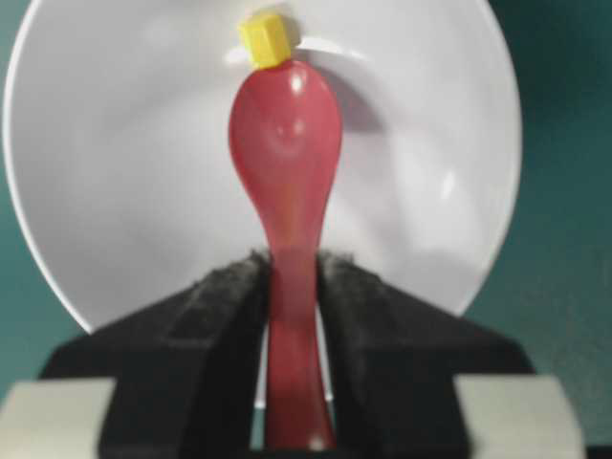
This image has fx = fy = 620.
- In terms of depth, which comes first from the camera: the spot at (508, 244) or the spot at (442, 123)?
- the spot at (442, 123)
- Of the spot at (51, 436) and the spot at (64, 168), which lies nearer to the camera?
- the spot at (51, 436)
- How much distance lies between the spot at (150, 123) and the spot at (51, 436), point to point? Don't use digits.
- seventeen centimetres
